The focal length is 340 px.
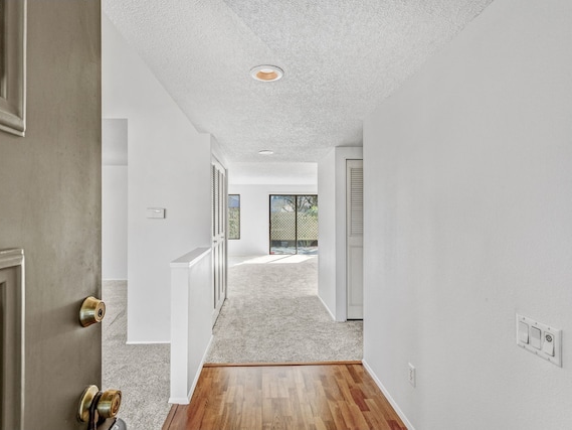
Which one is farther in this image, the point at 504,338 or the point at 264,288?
the point at 264,288

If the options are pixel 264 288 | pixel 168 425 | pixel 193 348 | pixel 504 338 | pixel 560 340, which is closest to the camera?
pixel 560 340

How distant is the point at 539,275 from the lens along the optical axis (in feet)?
3.62

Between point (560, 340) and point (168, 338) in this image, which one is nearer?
point (560, 340)

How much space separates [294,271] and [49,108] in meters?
7.06

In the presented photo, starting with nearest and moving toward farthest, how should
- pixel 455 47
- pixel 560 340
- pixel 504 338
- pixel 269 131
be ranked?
pixel 560 340
pixel 504 338
pixel 455 47
pixel 269 131

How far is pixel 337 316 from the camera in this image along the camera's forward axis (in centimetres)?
401

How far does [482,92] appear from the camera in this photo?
4.55 feet

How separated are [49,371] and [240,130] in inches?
116

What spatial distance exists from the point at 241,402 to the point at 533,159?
7.13ft

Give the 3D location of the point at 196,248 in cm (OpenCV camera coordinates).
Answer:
(-92, 34, 341)

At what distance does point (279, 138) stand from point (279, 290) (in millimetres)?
2888

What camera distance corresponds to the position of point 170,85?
85.4 inches

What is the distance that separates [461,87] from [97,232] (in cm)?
156

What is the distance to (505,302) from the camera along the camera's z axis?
4.12 feet

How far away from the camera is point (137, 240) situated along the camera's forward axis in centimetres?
344

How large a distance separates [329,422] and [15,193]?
2.20 meters

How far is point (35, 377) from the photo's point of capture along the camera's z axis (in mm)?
505

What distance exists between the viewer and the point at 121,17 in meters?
1.41

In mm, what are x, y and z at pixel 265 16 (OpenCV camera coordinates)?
(-85, -827, 1401)

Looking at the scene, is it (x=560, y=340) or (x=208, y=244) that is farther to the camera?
(x=208, y=244)

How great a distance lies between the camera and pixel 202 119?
2882 millimetres

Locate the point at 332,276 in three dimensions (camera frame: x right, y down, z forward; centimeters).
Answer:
(58, 77, 424)
